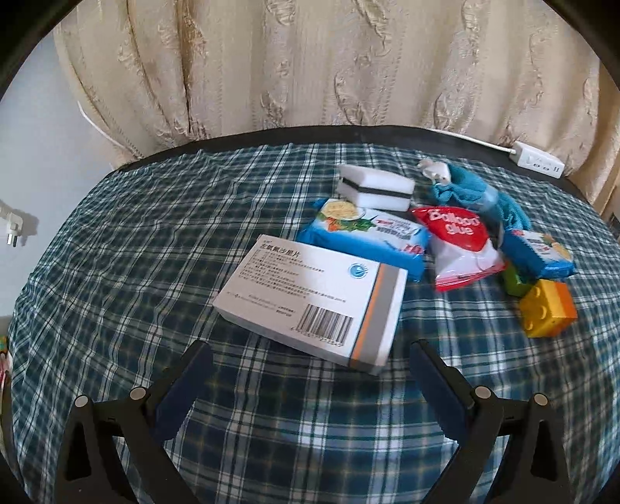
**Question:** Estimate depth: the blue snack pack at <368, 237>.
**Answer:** 15.2 centimetres.

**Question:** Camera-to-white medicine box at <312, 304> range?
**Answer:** 12.2 centimetres.

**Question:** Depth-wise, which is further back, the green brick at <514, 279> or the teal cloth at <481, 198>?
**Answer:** The teal cloth.

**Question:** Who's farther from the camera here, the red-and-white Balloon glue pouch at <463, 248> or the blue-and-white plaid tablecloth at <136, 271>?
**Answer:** The blue-and-white plaid tablecloth.

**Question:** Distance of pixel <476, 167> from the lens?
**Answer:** 26.6 centimetres.

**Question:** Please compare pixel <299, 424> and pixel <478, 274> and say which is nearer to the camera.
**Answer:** Pixel <299, 424>.

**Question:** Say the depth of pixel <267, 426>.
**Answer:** 10.4 centimetres.

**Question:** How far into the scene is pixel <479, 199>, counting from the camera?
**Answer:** 16.4 centimetres.

